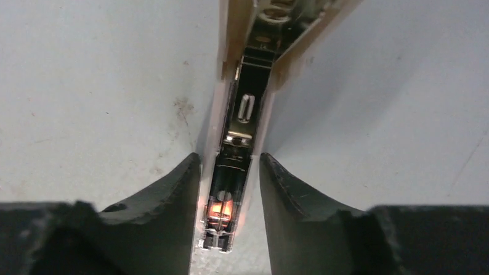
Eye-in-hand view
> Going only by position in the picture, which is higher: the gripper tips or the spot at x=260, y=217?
the gripper tips
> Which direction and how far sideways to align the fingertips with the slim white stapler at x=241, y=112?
0.2 inches to the right
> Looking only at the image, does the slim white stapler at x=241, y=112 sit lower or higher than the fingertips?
higher
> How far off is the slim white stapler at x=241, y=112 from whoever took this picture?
4.7 inches
